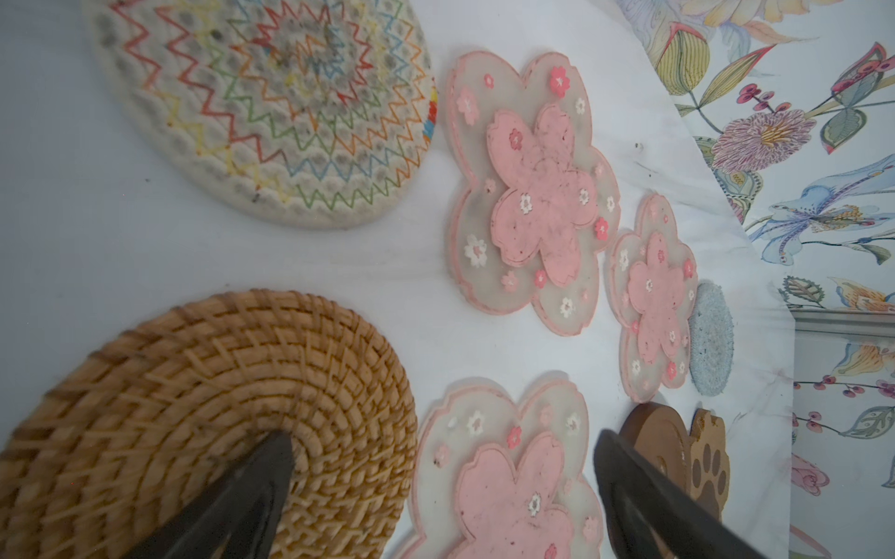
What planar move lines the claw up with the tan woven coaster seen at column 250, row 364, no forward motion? Left 58 millimeters, up 22 millimeters.
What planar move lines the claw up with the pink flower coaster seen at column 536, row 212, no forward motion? Right 54 millimeters, up 37 millimeters.
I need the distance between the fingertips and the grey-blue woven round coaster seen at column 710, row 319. 344 millimeters.
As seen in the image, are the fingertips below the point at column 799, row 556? No.
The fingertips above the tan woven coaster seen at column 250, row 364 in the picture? No.
